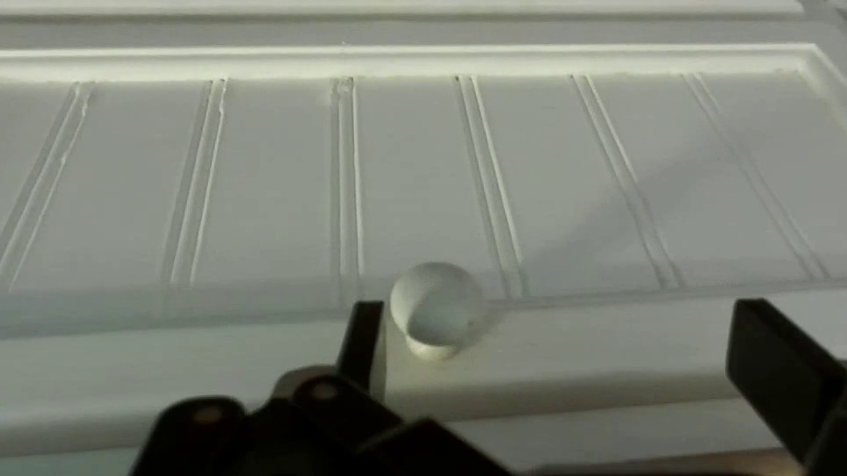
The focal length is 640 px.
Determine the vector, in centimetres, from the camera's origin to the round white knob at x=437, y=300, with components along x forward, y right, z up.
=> (18.0, -0.3, -2.2)
